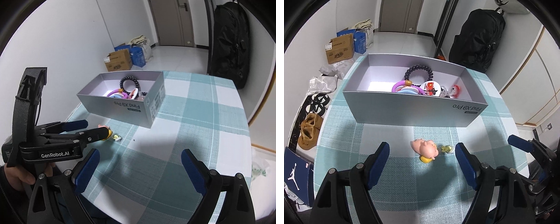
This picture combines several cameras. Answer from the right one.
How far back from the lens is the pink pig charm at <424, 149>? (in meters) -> 0.121 meters
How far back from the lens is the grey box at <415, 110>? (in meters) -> 0.122 meters
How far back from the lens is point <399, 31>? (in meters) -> 1.712 meters
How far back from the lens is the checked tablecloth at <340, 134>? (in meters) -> 0.119 meters
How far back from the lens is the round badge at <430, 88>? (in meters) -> 0.179 meters
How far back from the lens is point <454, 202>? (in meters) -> 0.102 meters
